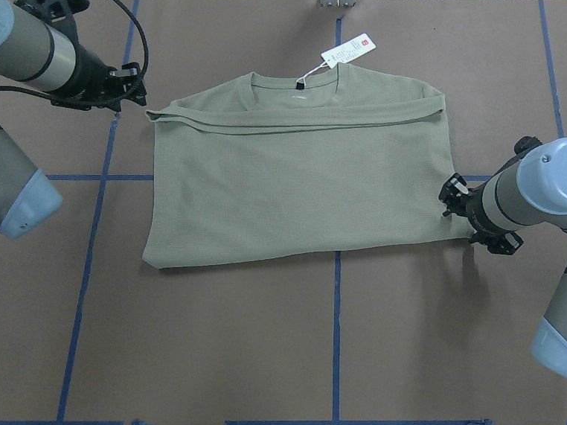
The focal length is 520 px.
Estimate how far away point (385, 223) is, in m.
0.843
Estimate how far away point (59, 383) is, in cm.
77.2
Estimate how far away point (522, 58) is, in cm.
98.9
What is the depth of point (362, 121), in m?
0.931
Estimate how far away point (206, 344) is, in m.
0.796
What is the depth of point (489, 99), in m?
0.961
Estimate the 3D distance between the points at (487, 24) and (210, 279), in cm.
71.8
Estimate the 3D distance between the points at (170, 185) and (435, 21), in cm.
59.8
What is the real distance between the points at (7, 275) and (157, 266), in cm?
23.7
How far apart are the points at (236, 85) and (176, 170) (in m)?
0.200
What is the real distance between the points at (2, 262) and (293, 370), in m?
0.502
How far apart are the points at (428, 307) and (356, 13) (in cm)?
60.1
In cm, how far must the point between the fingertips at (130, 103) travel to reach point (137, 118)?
12.7
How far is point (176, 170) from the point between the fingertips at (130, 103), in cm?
12.9
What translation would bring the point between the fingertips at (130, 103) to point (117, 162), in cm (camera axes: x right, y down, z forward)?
-5.8, 8.0, 8.5
